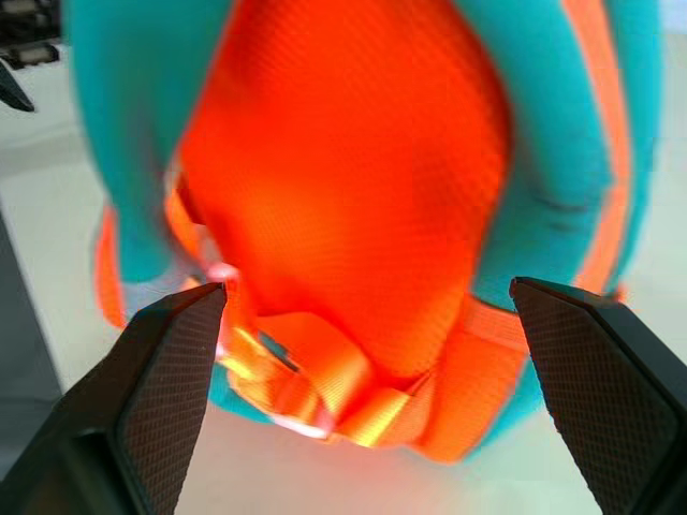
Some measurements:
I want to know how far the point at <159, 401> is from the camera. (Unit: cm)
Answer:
6.7 centimeters
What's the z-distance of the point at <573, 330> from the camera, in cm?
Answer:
7.8 centimeters
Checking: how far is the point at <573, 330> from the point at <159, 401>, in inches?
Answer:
2.9 inches
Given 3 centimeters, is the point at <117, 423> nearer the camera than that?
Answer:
No
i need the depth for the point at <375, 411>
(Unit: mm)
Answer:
146 millimeters
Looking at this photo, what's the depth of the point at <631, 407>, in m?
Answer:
0.065 meters
